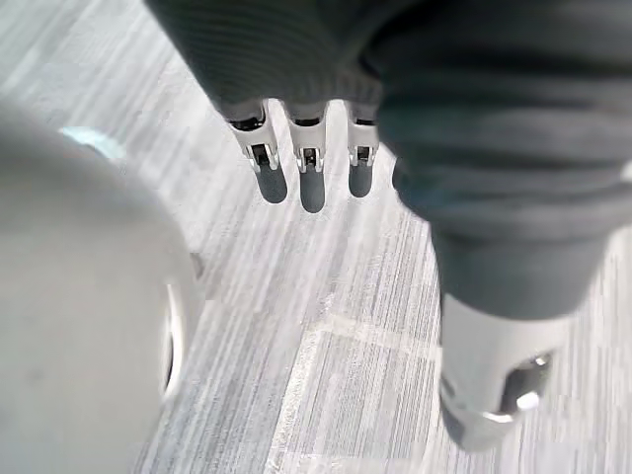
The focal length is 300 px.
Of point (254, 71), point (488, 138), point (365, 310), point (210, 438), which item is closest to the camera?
point (488, 138)

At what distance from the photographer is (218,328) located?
49.7 cm

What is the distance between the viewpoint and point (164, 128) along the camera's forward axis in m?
0.488

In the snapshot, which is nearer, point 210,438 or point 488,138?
point 488,138

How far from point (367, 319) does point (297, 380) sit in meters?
0.194

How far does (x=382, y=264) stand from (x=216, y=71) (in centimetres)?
64.4

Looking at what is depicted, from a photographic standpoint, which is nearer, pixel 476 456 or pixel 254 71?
pixel 254 71

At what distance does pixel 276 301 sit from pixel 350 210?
0.253 metres

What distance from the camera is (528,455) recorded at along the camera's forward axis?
2.986ft

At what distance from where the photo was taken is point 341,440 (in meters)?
0.588

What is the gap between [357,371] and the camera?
2.047ft

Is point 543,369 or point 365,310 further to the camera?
point 365,310

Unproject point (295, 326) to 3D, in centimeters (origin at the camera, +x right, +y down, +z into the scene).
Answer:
(-5.5, 15.4, 56.5)

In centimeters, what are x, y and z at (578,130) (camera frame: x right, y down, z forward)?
(3.5, -1.6, 4.1)

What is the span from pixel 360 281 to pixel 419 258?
19.4 cm

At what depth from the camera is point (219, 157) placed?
0.526 meters

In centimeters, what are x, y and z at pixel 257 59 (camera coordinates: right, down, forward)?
(-1.4, -3.7, 6.0)

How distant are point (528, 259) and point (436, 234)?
0.050 feet

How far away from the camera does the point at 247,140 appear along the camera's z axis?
12.3 centimetres

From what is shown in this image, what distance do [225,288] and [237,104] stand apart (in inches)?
18.23

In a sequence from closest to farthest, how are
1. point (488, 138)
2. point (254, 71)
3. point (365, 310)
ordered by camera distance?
point (488, 138), point (254, 71), point (365, 310)

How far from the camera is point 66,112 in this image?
0.429 m

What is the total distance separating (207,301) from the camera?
19.34 inches
